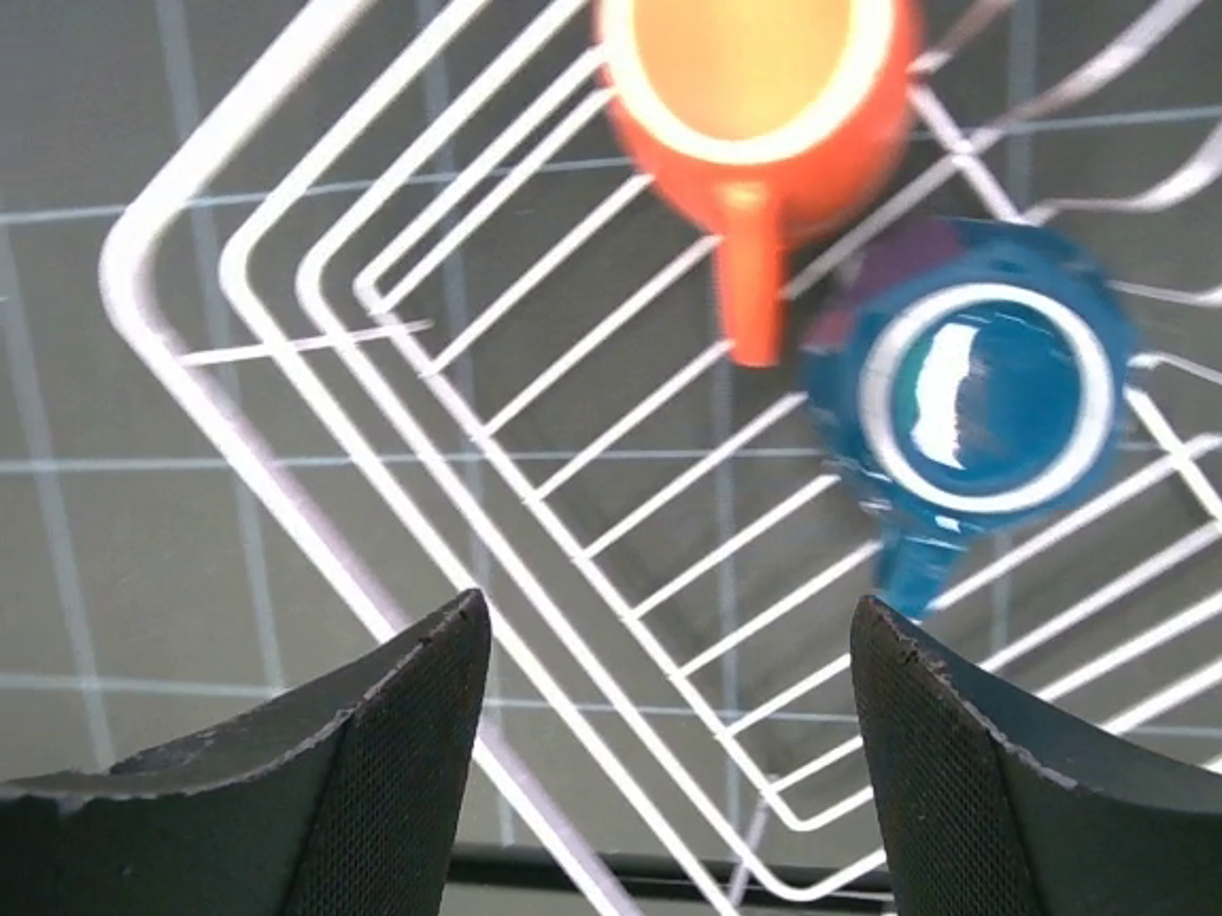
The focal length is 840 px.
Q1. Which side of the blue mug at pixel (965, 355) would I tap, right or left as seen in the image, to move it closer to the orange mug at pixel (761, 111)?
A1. right

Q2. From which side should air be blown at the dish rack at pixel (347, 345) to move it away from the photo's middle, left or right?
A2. right

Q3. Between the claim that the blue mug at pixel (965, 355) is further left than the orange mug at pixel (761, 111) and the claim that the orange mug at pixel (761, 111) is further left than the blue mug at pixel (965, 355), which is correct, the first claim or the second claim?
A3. the second claim

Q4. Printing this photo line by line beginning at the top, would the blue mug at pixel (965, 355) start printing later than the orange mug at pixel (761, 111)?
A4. yes

